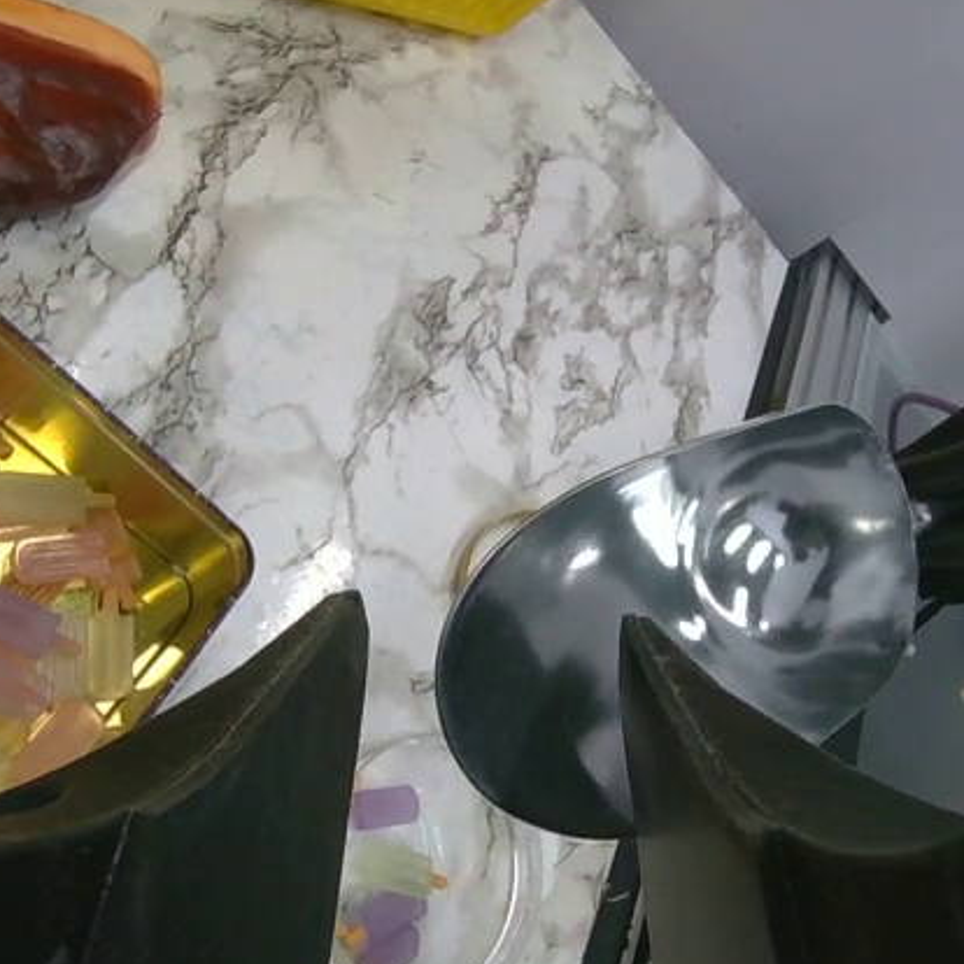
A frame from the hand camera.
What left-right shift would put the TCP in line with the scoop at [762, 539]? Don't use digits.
Right: five centimetres

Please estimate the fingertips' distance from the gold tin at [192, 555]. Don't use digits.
Eighteen centimetres

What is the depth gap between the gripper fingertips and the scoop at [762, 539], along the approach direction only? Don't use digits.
Three centimetres

